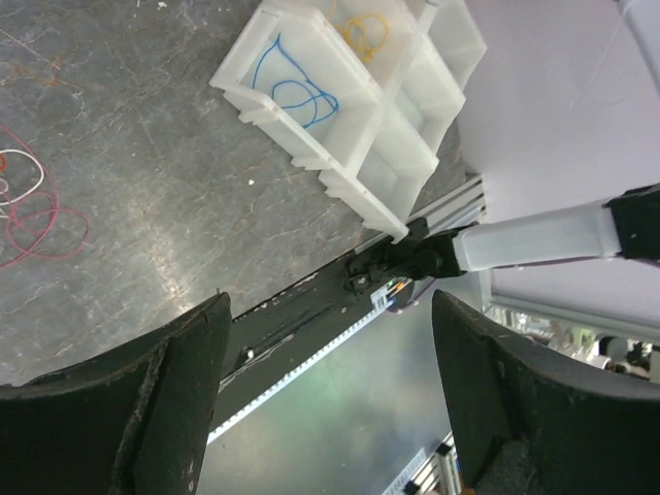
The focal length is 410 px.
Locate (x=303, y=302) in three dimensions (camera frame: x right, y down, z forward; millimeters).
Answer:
(-46, 77, 573)

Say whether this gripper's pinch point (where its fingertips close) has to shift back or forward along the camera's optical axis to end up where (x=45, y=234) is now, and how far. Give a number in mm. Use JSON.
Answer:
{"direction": "forward", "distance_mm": 217}

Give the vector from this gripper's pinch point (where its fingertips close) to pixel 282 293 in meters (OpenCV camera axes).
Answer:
(-0.071, 0.041, 0.399)

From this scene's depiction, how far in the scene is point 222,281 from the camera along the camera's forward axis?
1.600 ft

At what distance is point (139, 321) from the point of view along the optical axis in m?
0.430

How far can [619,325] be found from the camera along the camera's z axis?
74.9 cm

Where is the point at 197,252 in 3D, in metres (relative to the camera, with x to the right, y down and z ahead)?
(-0.160, 0.004, 0.464)

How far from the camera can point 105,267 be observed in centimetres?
40.2

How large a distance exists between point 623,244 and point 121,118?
51.1cm

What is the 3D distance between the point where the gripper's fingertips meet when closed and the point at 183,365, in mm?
61

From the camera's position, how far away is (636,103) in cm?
60.5

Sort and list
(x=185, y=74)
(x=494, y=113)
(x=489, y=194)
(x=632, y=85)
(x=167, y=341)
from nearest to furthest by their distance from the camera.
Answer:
(x=167, y=341) < (x=185, y=74) < (x=632, y=85) < (x=494, y=113) < (x=489, y=194)

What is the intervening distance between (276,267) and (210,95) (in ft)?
0.735

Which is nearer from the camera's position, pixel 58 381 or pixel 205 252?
pixel 58 381

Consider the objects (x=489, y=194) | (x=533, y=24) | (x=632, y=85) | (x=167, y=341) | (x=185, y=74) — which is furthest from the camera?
(x=489, y=194)

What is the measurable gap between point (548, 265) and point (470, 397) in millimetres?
809

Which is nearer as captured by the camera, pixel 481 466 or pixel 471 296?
pixel 481 466

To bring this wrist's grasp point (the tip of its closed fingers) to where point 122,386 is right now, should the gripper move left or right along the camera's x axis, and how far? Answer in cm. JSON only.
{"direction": "left", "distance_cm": 3.6}

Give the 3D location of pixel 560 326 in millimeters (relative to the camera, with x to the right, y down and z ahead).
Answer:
(467, 163, 836)

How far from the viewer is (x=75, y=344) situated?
39.2 centimetres

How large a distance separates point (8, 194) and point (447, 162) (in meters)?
0.657

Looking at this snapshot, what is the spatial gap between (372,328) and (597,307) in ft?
1.507

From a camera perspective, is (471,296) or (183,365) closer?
(183,365)

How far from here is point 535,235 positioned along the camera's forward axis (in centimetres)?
46.8

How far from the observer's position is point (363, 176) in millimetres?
619

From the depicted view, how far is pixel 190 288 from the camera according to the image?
1.519 ft

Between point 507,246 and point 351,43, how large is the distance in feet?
1.160
